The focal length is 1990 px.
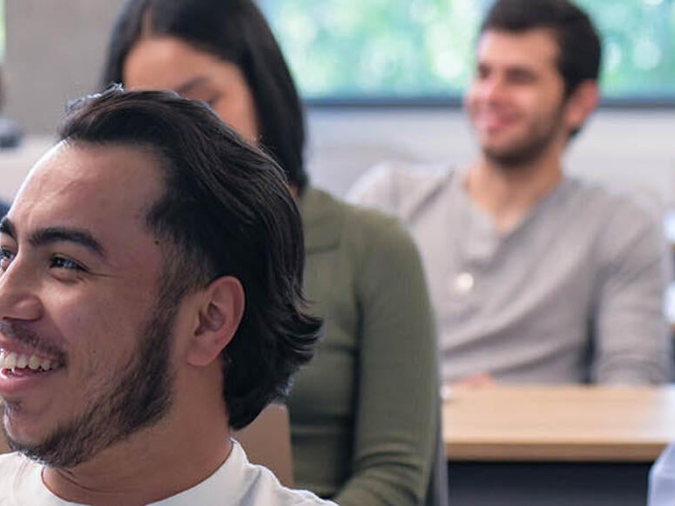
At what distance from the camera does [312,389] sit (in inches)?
87.4

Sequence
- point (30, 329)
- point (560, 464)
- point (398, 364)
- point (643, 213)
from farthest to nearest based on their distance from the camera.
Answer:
1. point (643, 213)
2. point (560, 464)
3. point (398, 364)
4. point (30, 329)

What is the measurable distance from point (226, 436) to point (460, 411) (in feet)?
4.65

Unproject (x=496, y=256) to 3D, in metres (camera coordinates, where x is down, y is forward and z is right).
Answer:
(0.01, 3.64, 0.29)

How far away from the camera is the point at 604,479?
2794 millimetres

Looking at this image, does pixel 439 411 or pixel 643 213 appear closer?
pixel 439 411

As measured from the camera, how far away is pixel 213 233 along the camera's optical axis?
1.50m

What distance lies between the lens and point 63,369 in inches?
57.1

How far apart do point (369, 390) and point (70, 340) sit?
789 millimetres

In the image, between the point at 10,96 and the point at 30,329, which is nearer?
the point at 30,329

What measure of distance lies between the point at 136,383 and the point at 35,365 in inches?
2.9

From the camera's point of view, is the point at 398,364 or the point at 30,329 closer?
the point at 30,329

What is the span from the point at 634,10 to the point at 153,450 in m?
5.25

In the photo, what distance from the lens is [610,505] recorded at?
2.79m

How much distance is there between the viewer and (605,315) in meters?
3.51

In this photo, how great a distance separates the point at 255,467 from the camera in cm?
160

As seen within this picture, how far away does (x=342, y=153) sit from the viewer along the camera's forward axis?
5.90 meters

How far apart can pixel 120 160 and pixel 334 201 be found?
32.4 inches

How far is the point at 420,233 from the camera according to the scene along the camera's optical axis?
3.72 metres

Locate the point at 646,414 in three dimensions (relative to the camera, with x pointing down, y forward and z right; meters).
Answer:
(0.24, 2.91, 0.46)

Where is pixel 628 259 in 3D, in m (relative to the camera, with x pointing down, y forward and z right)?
(0.01, 3.55, 0.52)

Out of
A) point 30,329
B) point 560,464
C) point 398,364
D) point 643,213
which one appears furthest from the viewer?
point 643,213

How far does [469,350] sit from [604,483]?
83 centimetres
